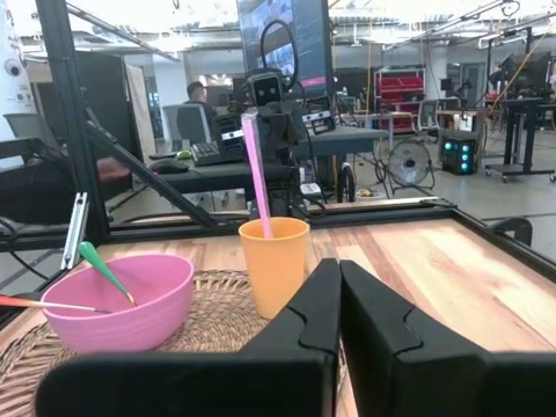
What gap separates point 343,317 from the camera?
0.086 m

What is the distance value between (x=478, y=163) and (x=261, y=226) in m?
5.650

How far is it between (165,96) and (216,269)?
5080 millimetres

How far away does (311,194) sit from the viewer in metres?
0.813

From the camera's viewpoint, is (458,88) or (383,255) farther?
(458,88)

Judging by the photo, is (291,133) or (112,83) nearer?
(291,133)

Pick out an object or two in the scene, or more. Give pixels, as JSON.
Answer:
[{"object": "pink utensil", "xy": [254, 174]}]

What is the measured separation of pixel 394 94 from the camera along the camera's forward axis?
532.2 cm

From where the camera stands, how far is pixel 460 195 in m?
4.179

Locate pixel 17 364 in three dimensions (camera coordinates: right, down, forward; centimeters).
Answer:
(-26.6, 16.0, 39.9)

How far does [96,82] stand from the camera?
3677mm

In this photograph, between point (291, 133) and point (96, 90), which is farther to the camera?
point (96, 90)

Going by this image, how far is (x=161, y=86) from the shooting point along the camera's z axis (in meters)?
5.175

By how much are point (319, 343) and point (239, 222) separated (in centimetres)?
70.9

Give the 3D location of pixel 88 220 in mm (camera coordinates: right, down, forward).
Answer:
(-357, 23, 734)

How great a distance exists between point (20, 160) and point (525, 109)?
5.223 meters

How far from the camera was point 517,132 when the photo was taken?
4722mm

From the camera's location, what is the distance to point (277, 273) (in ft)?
1.380
